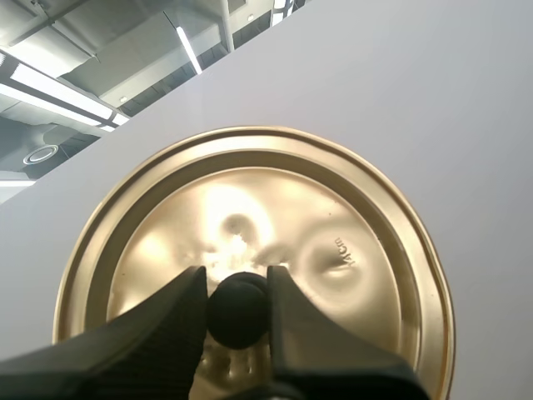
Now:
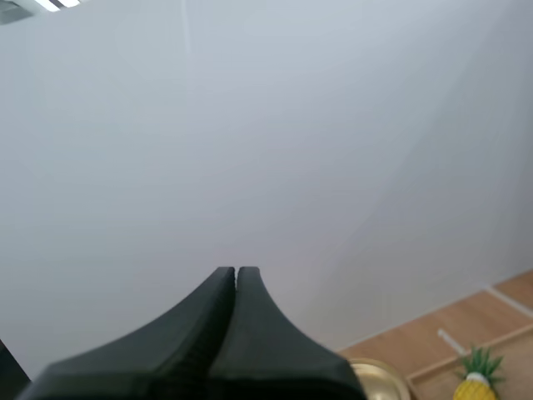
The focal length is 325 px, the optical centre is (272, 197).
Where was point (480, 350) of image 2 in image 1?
out of view
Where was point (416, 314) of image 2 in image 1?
out of view
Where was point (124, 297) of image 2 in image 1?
out of view
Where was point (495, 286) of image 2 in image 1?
out of view
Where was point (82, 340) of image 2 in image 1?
out of view
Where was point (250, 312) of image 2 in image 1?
on the gripper
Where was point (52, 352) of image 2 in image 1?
out of view
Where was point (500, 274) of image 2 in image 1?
out of view
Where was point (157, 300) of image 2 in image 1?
out of view
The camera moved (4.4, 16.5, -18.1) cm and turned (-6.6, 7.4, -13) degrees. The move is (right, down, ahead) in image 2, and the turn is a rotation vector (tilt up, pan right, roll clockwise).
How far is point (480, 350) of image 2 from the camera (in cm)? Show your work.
In image 1: out of view, so can't triangulate
Depth by eye ≈ 57.2 cm
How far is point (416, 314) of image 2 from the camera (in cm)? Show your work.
In image 1: out of view, so can't triangulate
Depth by eye ≈ 72.7 cm
